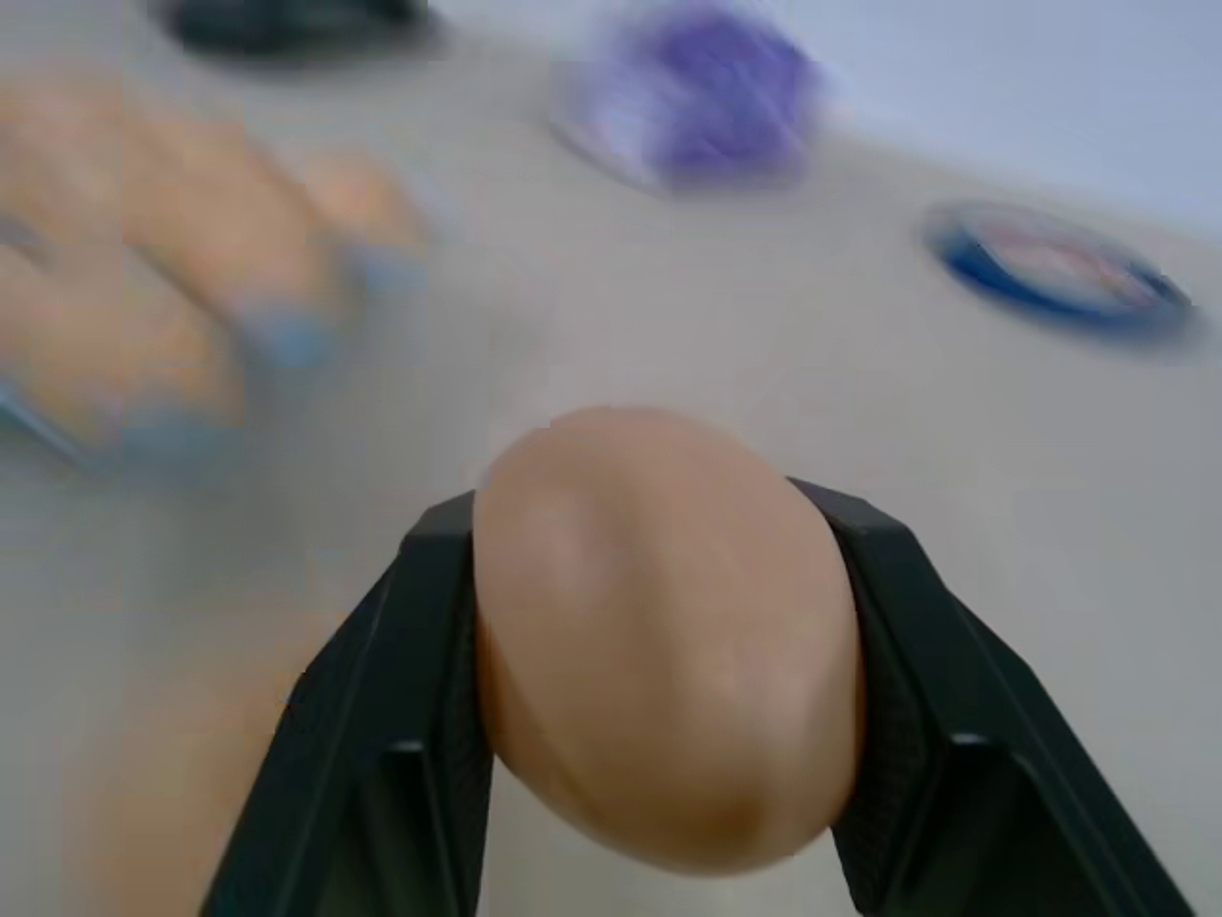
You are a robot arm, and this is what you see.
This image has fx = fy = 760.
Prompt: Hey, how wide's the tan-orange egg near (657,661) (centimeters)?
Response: 3.4cm

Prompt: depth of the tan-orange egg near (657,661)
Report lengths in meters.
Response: 0.061m

